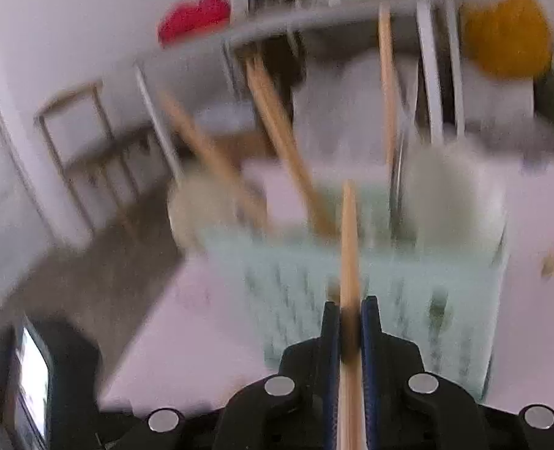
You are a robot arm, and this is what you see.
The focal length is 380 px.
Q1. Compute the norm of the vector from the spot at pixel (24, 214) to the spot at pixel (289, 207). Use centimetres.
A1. Approx. 183.2 cm

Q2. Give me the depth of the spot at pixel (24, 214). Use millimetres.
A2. Approx. 1707 mm

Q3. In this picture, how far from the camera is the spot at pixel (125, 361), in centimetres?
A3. Approx. 36.8 cm

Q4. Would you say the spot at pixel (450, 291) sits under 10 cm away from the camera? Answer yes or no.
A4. No

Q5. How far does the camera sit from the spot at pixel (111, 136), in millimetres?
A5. Approx. 1728 mm

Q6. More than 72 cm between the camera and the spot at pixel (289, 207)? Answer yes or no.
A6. No

